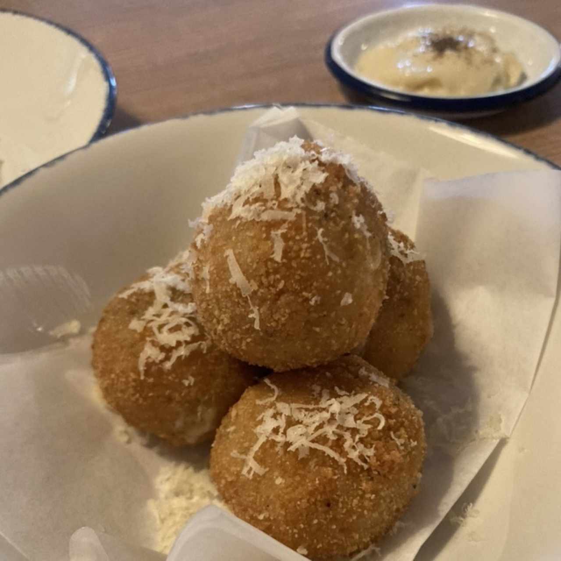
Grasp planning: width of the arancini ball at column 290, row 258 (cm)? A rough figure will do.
5

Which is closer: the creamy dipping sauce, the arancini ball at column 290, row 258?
arancini ball

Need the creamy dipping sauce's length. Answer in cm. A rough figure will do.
6

